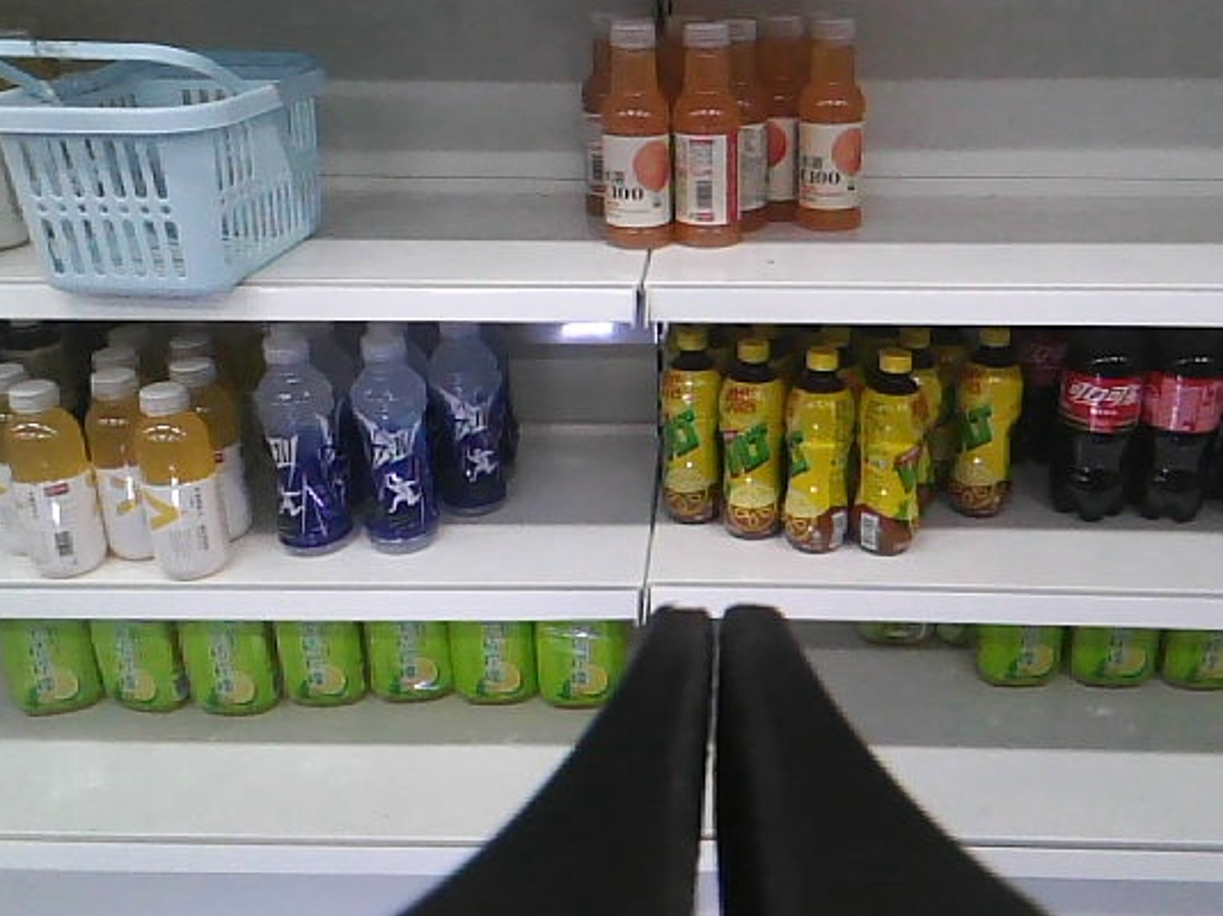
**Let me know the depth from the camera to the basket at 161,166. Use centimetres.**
86 centimetres

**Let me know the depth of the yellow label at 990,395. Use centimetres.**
113 centimetres

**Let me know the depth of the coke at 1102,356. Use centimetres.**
112 centimetres

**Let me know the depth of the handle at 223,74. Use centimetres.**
88 centimetres

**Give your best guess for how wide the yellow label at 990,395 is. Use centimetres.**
6 centimetres

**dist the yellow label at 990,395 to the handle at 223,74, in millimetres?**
741 millimetres

